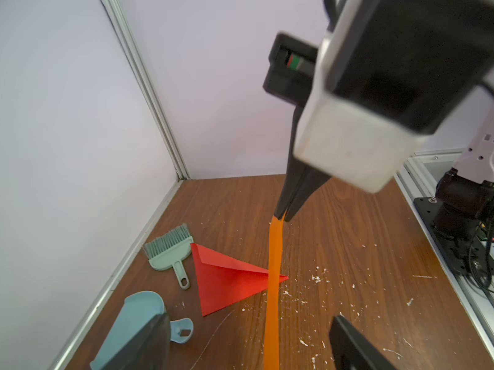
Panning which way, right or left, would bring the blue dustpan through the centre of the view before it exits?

Left

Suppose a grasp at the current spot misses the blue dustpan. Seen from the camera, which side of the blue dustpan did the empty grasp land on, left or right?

Right

